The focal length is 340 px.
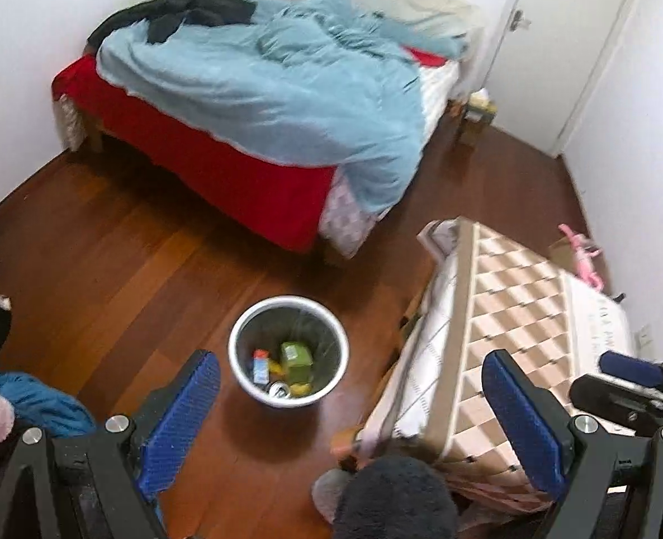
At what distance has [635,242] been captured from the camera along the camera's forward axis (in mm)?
1181

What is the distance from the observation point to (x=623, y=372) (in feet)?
0.597

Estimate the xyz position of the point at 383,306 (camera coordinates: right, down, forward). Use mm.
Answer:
(170, 123, 1120)

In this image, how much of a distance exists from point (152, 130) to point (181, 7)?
2.629 ft

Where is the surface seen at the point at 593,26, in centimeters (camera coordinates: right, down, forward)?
(194.4, -180.9, 150.2)

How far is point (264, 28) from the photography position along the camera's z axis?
3.862ft

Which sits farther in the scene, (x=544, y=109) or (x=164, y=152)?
(x=544, y=109)

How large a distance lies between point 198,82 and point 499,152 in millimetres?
2087

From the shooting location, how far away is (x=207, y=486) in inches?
26.77

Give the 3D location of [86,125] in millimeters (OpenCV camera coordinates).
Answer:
(-1192, -670, 1237)

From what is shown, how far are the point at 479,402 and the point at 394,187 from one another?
0.528 metres

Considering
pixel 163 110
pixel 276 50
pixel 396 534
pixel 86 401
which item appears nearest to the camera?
pixel 396 534

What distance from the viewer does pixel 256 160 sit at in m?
0.907

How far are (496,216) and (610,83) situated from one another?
5.259 feet

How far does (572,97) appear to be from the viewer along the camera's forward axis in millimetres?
1978

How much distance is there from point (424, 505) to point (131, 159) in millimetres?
1670

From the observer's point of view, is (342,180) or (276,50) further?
(276,50)

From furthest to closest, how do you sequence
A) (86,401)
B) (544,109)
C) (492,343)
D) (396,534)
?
(544,109)
(86,401)
(492,343)
(396,534)

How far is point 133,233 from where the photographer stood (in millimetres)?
1113

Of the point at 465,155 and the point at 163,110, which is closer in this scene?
the point at 163,110

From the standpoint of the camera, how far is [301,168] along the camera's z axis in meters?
0.867

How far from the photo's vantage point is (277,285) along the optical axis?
1.100 meters

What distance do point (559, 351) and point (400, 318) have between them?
57.6 cm
